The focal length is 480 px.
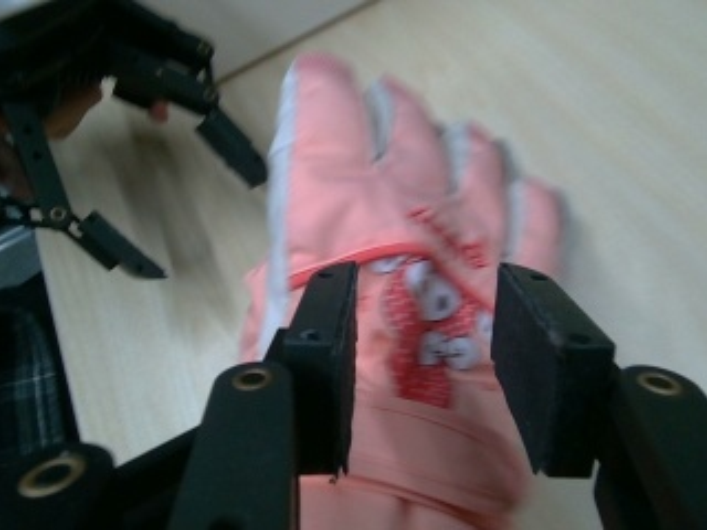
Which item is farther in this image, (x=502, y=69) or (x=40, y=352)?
(x=40, y=352)

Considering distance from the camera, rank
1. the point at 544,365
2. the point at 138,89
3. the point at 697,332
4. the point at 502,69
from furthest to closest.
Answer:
the point at 502,69
the point at 138,89
the point at 697,332
the point at 544,365

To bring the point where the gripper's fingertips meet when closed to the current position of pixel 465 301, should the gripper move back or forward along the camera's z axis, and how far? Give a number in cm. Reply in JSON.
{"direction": "forward", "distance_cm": 6.6}

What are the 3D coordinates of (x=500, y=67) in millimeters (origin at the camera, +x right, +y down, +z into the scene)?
(86, -115, 274)

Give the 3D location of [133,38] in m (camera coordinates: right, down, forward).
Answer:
(-0.099, -0.103, 0.222)

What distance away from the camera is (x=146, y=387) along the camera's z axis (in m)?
0.23

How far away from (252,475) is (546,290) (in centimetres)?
6.0

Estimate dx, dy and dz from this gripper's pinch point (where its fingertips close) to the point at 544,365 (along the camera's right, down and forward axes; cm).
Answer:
(1.5, 0.9, -3.7)

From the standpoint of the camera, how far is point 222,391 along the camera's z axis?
6.6 centimetres

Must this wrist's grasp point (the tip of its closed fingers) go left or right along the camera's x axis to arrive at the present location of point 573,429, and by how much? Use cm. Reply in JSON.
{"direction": "right", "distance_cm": 1.9}

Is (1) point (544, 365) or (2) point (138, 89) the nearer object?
(1) point (544, 365)

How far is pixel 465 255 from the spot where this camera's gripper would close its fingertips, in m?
0.08

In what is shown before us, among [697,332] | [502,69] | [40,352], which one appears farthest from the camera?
[40,352]

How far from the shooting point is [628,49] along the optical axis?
0.854ft

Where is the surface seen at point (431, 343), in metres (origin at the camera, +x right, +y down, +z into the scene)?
(0.028, 0.028, 0.168)

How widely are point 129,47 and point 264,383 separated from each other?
209 millimetres

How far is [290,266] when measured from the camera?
0.585ft

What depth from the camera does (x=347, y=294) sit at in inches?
3.38

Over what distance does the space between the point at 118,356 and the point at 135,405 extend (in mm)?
28

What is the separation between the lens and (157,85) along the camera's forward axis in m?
0.22

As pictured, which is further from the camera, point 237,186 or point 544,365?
point 237,186

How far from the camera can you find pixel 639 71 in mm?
252

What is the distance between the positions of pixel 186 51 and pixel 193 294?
0.12 meters

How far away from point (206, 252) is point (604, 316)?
0.20 m

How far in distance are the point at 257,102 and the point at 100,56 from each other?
0.10 meters

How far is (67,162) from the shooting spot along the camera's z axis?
31.7cm

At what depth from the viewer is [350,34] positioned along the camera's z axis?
31.6cm
